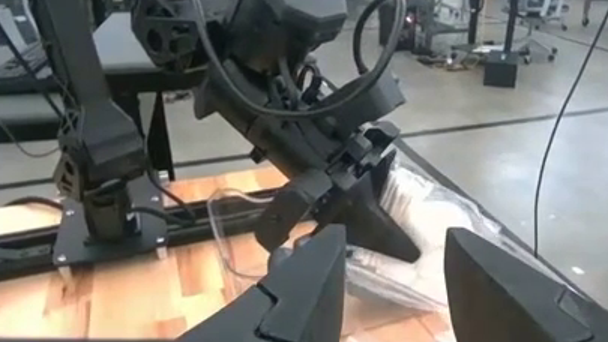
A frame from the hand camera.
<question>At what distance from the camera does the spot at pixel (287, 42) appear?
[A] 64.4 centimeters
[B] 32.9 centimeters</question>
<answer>[B] 32.9 centimeters</answer>
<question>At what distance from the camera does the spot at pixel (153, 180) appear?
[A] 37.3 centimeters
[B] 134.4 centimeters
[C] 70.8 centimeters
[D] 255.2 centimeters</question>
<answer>[C] 70.8 centimeters</answer>
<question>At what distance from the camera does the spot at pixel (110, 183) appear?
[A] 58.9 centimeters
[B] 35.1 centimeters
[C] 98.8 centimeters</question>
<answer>[A] 58.9 centimeters</answer>
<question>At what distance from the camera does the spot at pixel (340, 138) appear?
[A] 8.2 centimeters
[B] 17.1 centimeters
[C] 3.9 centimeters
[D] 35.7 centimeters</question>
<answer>[D] 35.7 centimeters</answer>
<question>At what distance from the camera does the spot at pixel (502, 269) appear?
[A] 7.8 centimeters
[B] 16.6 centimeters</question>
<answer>[A] 7.8 centimeters</answer>
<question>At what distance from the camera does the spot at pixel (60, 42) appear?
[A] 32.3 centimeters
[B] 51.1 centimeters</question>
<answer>[B] 51.1 centimeters</answer>
